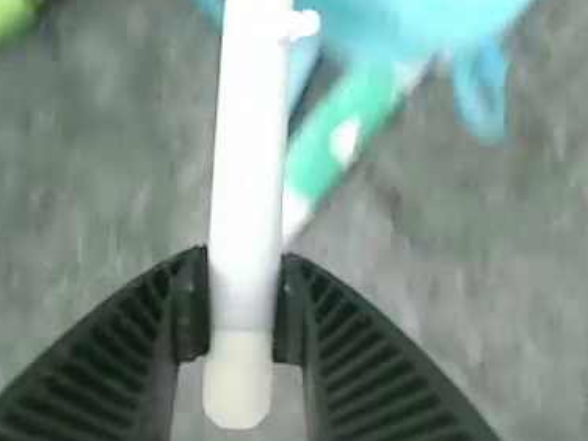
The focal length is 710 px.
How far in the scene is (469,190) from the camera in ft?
0.798

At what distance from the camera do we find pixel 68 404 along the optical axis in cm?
9.4

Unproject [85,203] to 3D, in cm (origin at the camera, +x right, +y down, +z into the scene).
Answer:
(-7.1, -0.6, 24.2)

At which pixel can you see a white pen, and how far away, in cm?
(246,131), 12.3 cm

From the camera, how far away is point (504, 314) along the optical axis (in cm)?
25.5

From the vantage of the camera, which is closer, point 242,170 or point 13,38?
point 242,170

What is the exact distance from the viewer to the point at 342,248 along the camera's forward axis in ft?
0.811

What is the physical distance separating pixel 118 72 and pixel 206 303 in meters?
0.127

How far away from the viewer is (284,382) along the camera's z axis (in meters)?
0.261

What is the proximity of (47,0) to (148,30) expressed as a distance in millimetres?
32

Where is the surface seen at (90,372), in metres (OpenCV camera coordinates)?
(-0.028, 0.021, 0.099)

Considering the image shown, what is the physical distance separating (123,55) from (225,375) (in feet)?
0.439

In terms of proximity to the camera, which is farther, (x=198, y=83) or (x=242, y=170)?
(x=198, y=83)

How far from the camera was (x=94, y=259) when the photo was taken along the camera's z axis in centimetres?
24.7

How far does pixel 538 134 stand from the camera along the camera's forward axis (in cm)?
23.9

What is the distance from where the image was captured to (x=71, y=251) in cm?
24.6

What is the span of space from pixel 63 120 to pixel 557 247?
175 mm
